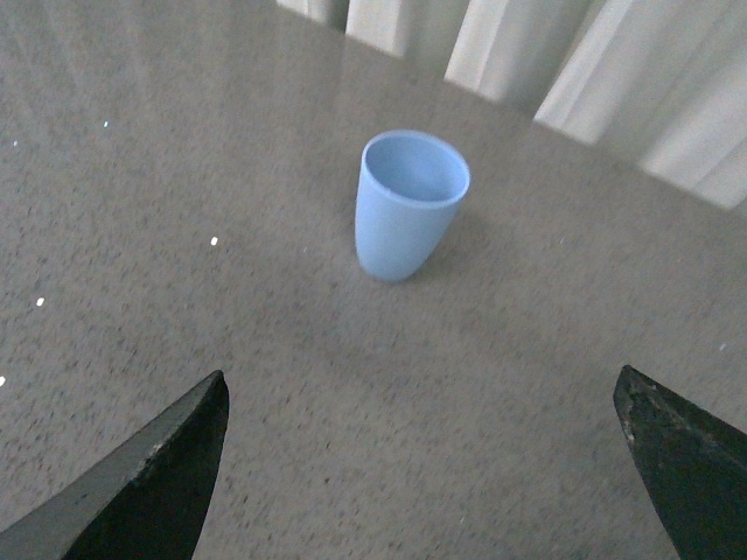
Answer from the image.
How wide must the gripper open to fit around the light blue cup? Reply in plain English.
Probably around 71 mm.

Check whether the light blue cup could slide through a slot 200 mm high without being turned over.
Yes

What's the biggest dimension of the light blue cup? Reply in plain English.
My estimate is 116 mm.

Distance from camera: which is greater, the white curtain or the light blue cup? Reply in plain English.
The white curtain.

